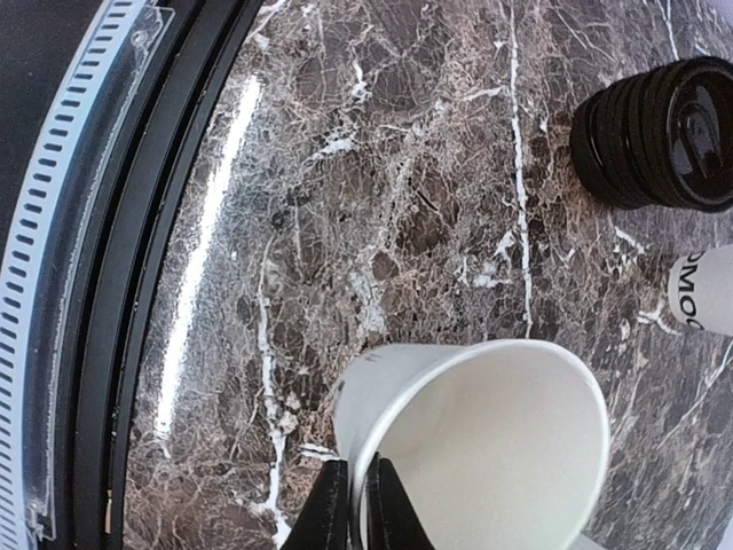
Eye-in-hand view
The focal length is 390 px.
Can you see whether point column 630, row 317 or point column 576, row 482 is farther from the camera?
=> Point column 630, row 317.
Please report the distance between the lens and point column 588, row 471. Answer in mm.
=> 103 mm.
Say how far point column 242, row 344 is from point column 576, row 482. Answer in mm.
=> 184 mm.
